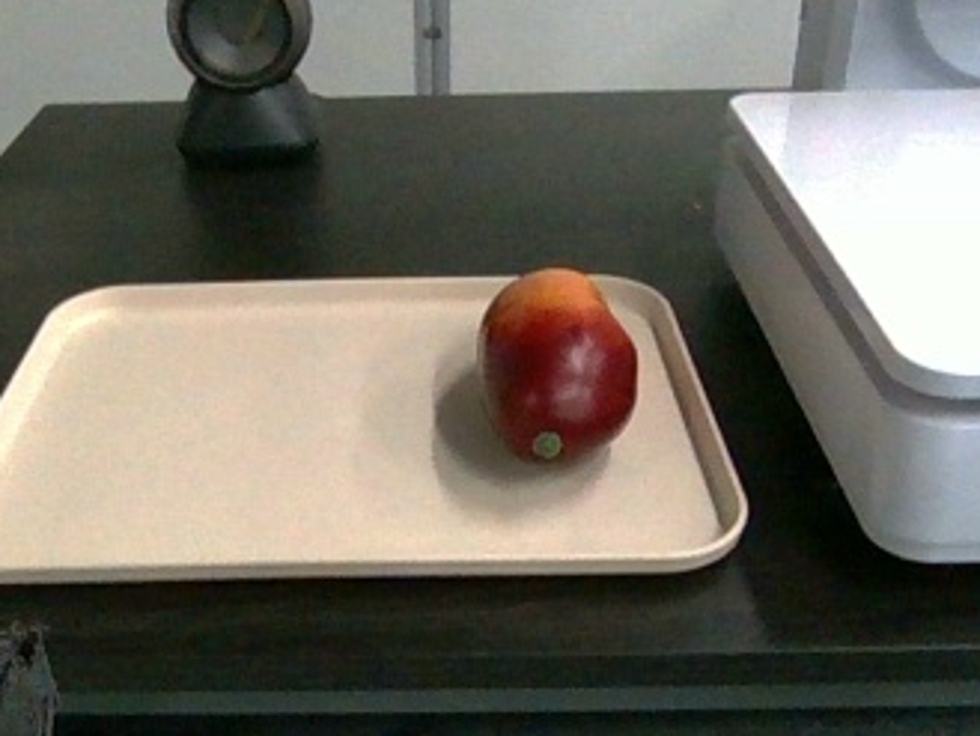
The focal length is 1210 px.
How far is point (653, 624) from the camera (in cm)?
40.6
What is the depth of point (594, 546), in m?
0.44
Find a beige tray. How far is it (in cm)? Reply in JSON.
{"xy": [245, 427], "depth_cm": 51.4}
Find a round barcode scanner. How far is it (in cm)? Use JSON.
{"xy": [236, 1], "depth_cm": 74.4}
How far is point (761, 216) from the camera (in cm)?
53.4
